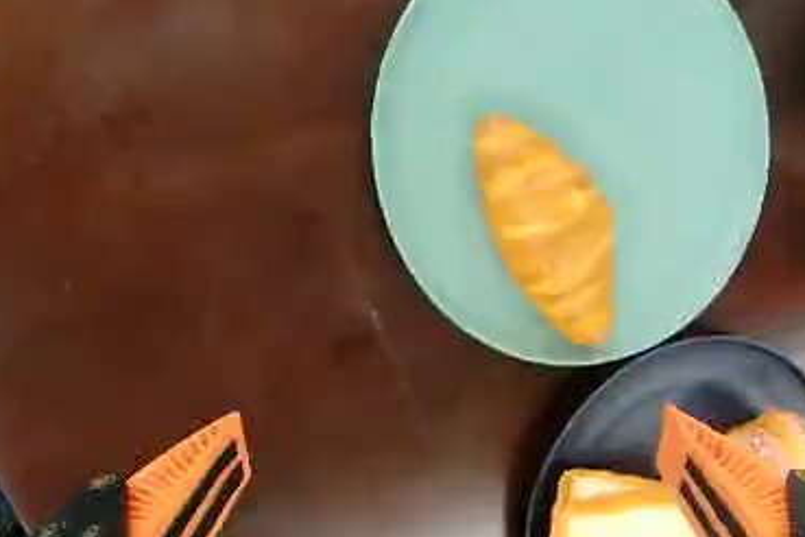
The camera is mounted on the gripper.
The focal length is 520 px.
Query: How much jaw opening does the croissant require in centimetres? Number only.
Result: 6.1
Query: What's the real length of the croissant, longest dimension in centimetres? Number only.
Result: 13.8
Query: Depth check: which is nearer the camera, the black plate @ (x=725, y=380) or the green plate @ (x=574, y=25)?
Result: green plate
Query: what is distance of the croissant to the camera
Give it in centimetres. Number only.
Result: 27.7
